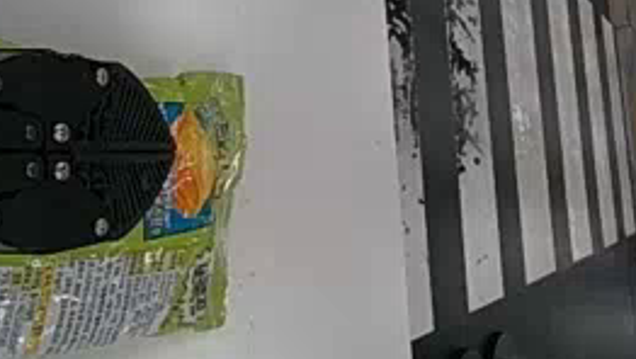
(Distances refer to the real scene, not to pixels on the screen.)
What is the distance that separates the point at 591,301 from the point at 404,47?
112.96 inches

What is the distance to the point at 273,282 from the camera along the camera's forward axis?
1.357ft

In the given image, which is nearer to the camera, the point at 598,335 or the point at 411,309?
the point at 411,309

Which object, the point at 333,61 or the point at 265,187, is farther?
the point at 333,61

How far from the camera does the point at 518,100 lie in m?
3.036

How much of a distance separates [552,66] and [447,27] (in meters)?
1.629

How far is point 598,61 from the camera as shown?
481.7cm

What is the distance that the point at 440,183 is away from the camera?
2235mm

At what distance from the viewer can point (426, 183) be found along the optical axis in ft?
7.009

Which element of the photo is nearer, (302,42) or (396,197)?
(302,42)

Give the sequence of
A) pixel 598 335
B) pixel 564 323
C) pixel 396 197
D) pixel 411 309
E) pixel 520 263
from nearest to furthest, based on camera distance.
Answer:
pixel 396 197 < pixel 411 309 < pixel 520 263 < pixel 564 323 < pixel 598 335

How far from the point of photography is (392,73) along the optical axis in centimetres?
199.9

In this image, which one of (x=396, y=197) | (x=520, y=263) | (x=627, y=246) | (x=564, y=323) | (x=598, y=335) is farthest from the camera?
(x=627, y=246)

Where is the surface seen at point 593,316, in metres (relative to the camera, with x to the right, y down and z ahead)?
(2.048, 1.016, 3.908)

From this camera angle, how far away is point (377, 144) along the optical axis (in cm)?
53.4

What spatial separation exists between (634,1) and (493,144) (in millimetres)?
4253

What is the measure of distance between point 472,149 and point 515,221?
0.616m

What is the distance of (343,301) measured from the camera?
47.5 cm

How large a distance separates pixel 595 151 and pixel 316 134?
4.591 metres

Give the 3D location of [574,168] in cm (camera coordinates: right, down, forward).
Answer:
(188.8, -8.3, 382.6)

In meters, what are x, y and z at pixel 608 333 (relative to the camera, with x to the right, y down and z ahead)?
(2.317, 1.228, 4.203)

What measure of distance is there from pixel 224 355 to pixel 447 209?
1.997 metres

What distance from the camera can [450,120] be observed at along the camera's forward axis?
7.700 feet
